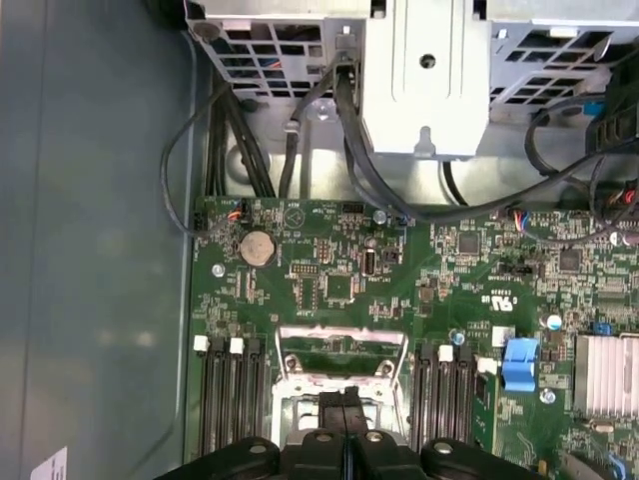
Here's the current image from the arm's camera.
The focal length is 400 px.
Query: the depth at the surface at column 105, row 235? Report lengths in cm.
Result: 15.5 cm
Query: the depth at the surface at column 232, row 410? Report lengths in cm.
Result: 23.3 cm
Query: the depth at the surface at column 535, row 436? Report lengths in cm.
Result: 22.6 cm
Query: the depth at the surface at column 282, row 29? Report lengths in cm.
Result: 16.7 cm
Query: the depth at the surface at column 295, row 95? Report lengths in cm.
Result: 23.8 cm
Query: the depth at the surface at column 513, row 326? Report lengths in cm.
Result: 22.7 cm
